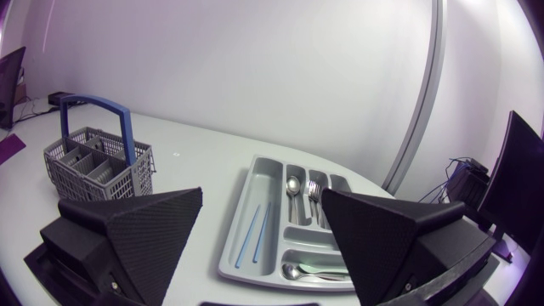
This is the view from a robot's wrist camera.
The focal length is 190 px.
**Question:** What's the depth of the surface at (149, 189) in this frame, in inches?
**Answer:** 13 inches

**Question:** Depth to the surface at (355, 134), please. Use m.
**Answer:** 0.80 metres

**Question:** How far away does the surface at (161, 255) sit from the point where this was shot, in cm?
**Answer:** 6 centimetres

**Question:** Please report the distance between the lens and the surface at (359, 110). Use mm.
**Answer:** 761 millimetres

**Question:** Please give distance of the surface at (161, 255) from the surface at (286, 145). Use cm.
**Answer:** 79 centimetres

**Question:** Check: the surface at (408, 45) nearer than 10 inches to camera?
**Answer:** no

